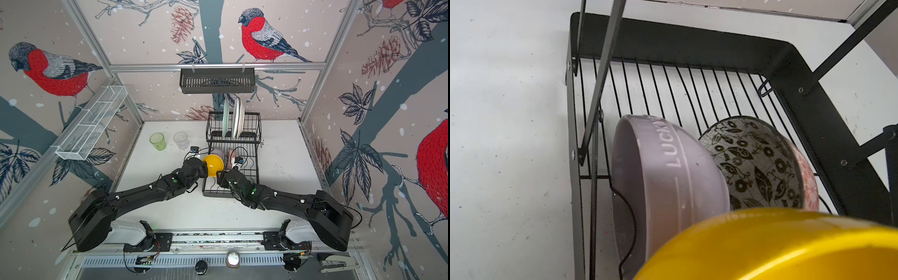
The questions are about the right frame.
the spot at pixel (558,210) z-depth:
22.4 centimetres.
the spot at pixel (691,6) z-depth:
52.6 centimetres.
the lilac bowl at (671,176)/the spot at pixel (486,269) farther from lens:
The spot at pixel (486,269).
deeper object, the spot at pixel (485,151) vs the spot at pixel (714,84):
The spot at pixel (714,84).
